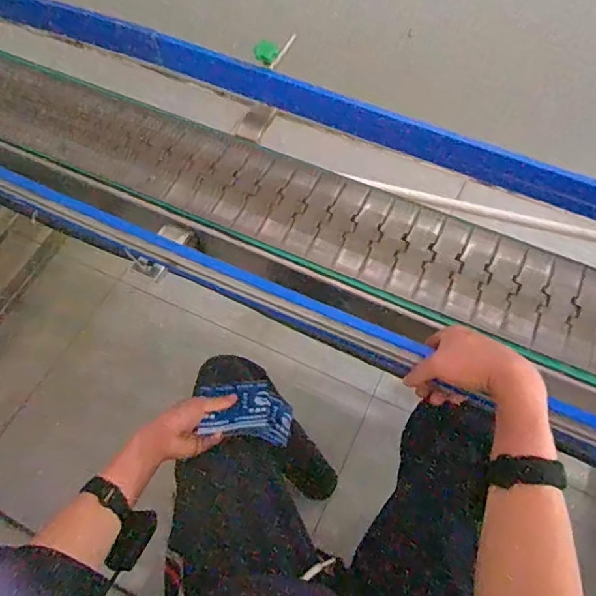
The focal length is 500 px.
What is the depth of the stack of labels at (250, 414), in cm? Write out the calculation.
Edge pixels: (196, 395), (292, 408)
Physical size ≈ 14.0 cm
Apparent size = √((292 - 196)² + (408 - 395)²) = 97 px
Distance from the camera = focal length · physical size / apparent size = 500 · 14.0 / 97 = 72.2 cm
